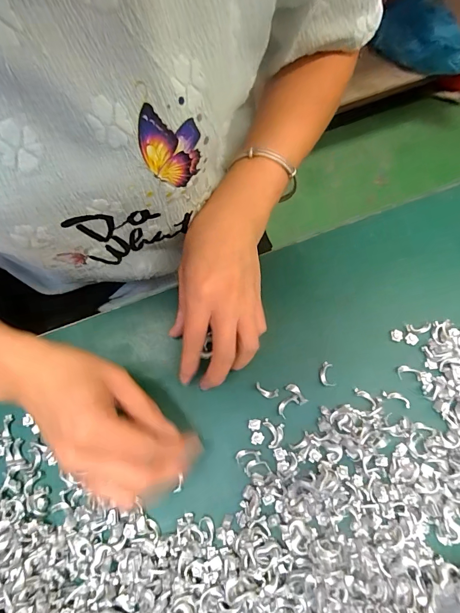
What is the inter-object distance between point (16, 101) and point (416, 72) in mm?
1088

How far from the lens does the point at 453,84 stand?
3.816ft

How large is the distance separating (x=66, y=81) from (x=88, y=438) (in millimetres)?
185

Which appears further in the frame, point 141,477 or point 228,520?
point 228,520

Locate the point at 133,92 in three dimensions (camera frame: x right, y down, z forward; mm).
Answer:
(-49, -110, 184)

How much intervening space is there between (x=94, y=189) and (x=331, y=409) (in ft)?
0.76

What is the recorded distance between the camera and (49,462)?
11.22 inches

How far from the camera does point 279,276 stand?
0.31 m

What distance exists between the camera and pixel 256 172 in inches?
11.60

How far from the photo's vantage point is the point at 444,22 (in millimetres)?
863

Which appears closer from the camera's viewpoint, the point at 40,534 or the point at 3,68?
the point at 3,68

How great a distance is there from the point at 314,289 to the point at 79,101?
0.724 ft

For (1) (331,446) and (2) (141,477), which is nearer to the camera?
(2) (141,477)

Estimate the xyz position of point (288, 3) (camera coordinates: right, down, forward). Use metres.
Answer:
(0.037, -0.196, 0.231)

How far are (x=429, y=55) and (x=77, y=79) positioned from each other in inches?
41.92

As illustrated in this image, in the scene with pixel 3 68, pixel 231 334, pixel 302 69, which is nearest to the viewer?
pixel 3 68

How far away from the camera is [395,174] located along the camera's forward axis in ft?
3.91

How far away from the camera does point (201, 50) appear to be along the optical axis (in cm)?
18.6

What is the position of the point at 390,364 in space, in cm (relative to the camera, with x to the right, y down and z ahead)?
(13.2, 4.7, 29.4)

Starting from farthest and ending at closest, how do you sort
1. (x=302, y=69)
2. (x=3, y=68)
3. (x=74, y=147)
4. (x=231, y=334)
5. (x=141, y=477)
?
(x=302, y=69) > (x=231, y=334) > (x=141, y=477) > (x=74, y=147) > (x=3, y=68)

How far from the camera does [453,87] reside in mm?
1165

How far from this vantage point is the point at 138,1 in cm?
16.1

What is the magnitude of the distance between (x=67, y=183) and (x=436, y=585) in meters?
0.34
